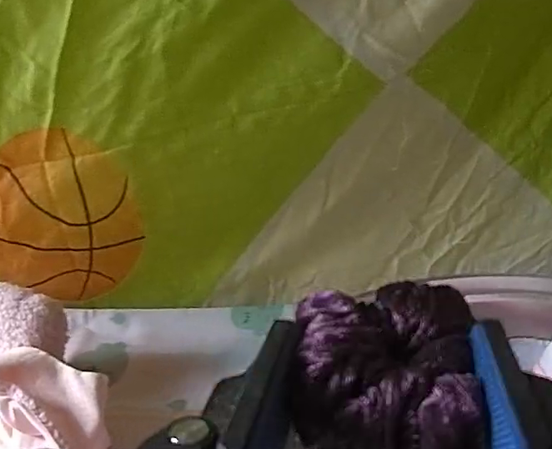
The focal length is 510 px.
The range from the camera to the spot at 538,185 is 14.3 in.
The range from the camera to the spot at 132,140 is 13.0 in.
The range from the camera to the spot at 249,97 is 12.7 in.
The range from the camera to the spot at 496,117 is 13.6 in.
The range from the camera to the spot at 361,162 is 14.0 in.
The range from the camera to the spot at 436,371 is 4.0 in.
